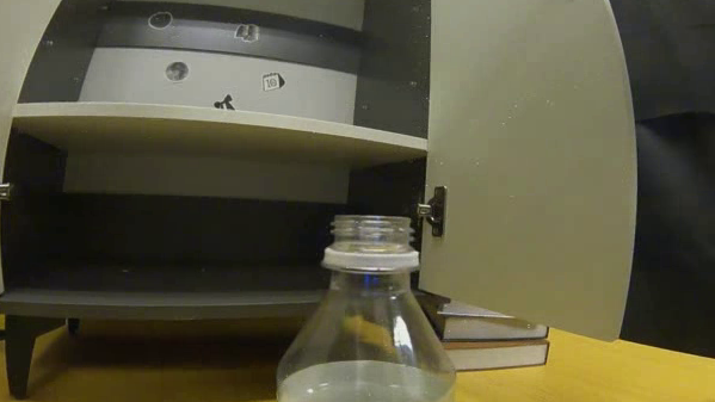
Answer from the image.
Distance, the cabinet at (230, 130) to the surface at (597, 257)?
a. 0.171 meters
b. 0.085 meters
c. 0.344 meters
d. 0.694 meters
c
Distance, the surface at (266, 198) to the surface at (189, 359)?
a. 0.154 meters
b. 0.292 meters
b
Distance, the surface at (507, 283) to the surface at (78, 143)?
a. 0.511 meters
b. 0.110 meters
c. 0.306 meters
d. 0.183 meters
a
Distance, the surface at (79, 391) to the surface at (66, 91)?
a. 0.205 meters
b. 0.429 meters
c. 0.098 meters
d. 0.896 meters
b
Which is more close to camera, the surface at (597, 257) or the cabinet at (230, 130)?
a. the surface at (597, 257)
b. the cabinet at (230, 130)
a
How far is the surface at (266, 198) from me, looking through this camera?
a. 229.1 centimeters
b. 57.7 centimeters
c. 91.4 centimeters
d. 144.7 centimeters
b
